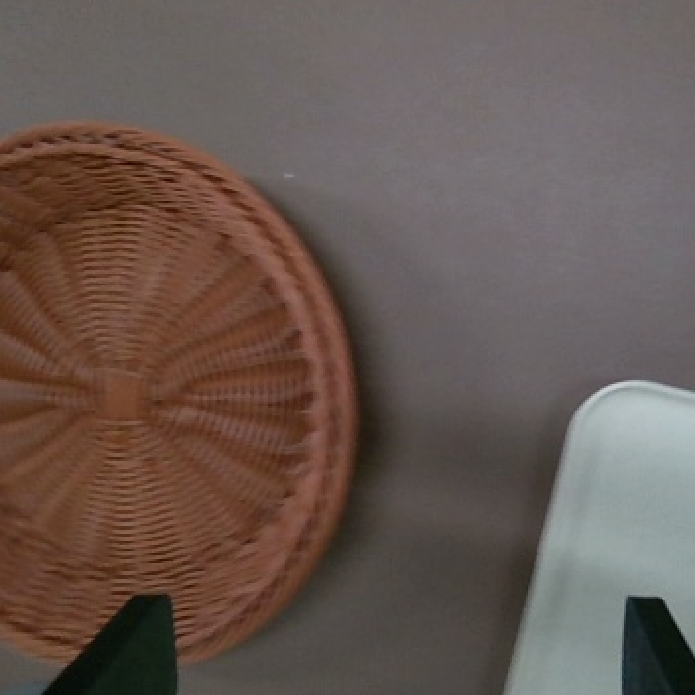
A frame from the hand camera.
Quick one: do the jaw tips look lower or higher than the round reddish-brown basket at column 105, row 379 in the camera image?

lower

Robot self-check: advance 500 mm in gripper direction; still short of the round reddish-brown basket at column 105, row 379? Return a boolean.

false

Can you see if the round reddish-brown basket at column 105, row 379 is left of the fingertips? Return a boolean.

true

